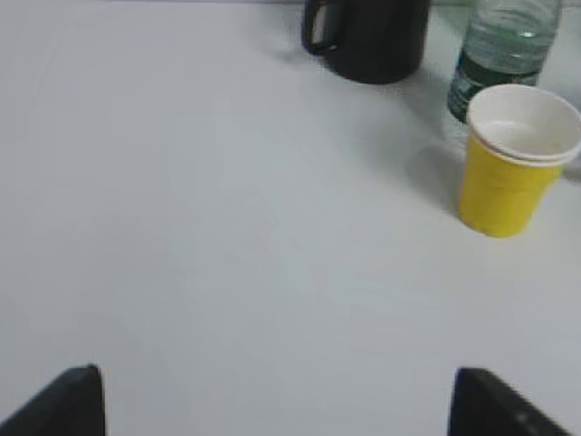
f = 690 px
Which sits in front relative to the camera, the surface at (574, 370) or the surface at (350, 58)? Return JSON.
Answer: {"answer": "surface at (574, 370)"}
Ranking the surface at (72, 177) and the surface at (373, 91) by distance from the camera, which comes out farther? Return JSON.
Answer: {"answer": "surface at (373, 91)"}
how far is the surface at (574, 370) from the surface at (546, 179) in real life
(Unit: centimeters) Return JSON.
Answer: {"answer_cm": 11.6}
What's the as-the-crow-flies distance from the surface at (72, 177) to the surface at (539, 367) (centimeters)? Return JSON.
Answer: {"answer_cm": 33.3}
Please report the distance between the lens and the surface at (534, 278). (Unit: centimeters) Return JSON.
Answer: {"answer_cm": 46.2}
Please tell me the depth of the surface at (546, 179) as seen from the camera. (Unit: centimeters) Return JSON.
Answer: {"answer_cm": 44.1}
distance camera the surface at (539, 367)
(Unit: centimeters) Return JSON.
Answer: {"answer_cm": 41.3}
